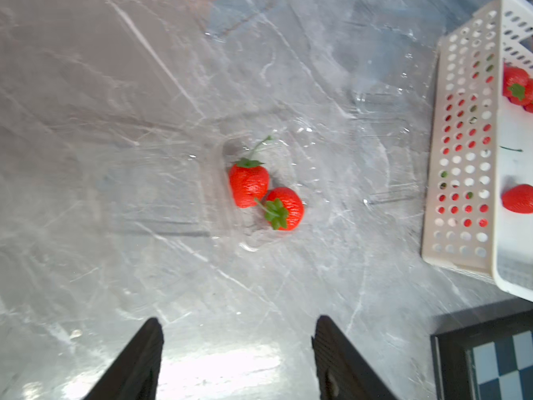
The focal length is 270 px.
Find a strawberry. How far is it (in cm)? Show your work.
Position in the image: (250, 177)
Edges: (229, 170), (268, 172)
Span in pixels = √((268 − 229)² + (172 − 170)²) = 39 px
Actual span ≈ 3.6 cm
Distance from the camera = focal length × actual span ÷ span in pixels = 270 × 3.6 ÷ 39 = 24.9 cm
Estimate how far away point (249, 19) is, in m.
0.304
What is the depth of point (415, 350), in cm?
32.0
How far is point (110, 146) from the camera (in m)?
0.240
